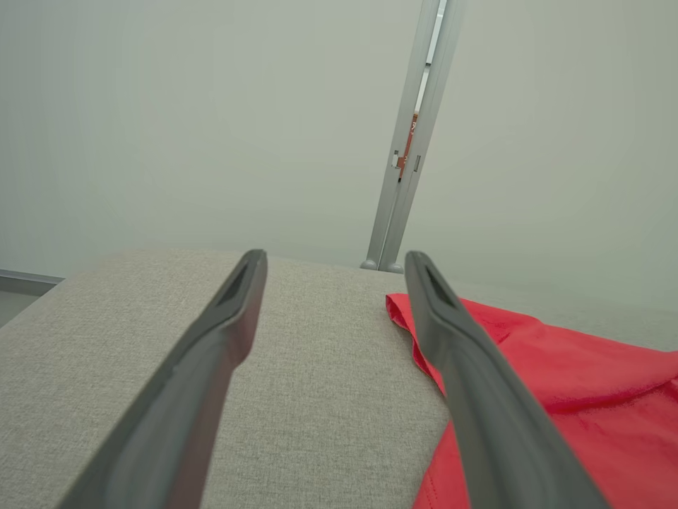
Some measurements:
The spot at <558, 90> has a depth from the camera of 68 cm.
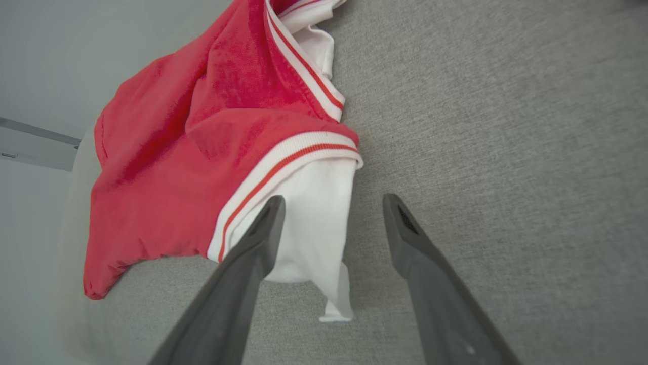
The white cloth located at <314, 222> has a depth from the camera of 11 cm.
